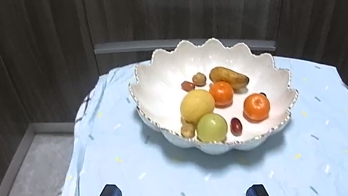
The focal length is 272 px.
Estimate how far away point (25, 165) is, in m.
1.005
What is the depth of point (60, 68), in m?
0.875
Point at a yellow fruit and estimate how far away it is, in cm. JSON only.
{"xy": [197, 105], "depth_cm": 42.8}
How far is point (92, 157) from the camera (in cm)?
41.0
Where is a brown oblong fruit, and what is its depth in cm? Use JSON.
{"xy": [228, 76], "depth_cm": 49.1}
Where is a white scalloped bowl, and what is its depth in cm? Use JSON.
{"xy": [151, 85], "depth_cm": 49.6}
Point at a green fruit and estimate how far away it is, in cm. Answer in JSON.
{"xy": [211, 127], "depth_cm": 40.4}
